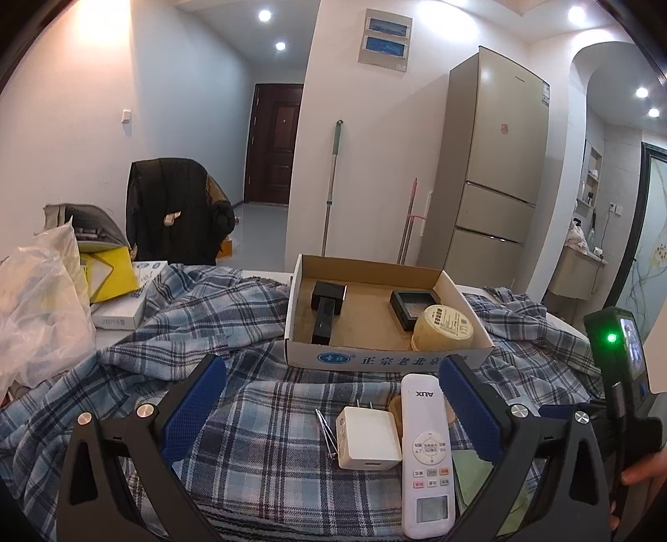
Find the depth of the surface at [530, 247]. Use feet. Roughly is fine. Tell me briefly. 5 ft from the camera.
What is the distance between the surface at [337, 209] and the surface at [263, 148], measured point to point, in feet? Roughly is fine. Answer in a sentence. They're about 10 ft apart.
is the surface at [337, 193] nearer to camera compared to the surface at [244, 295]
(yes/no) No.
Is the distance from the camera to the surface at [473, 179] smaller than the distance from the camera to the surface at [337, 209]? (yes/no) Yes.
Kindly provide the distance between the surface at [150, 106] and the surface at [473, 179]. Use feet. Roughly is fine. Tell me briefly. Close to 8 ft.
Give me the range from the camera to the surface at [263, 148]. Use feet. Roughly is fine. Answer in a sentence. The camera is 12 ft from the surface at [263, 148].
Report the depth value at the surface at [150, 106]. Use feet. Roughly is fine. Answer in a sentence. Its depth is about 4 ft.
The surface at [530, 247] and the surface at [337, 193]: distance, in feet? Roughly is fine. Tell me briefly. ~5 ft
